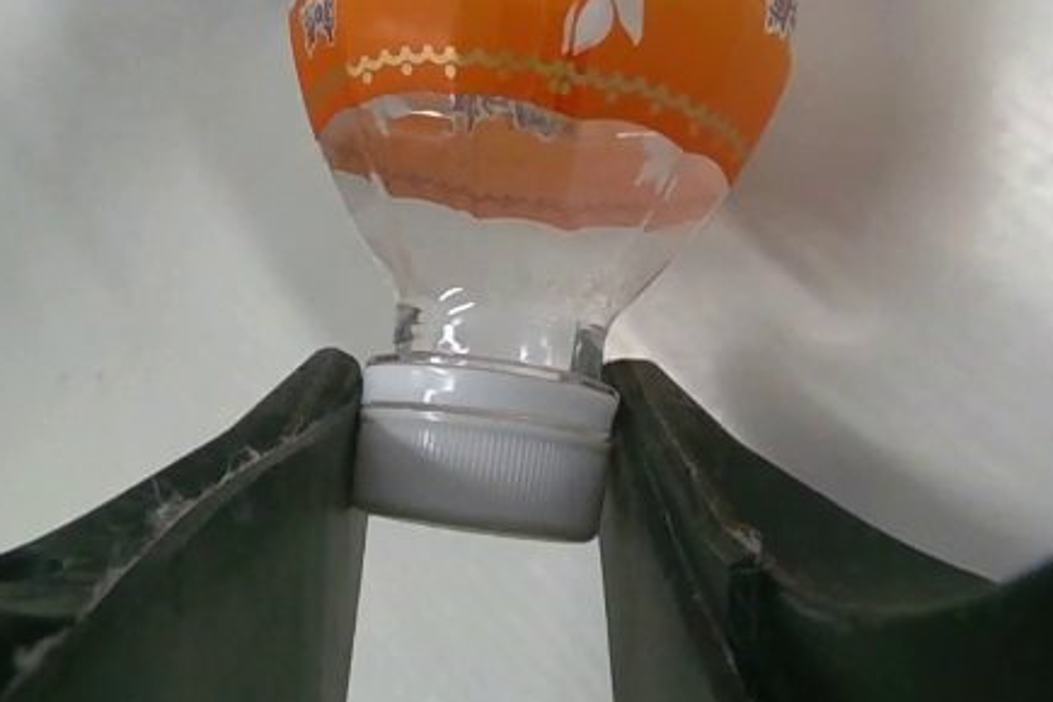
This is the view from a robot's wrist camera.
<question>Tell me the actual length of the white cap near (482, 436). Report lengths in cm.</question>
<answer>2.8 centimetres</answer>
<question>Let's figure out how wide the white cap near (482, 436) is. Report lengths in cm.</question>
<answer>1.8 centimetres</answer>
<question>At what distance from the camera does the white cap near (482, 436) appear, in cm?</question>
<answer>11.5 centimetres</answer>
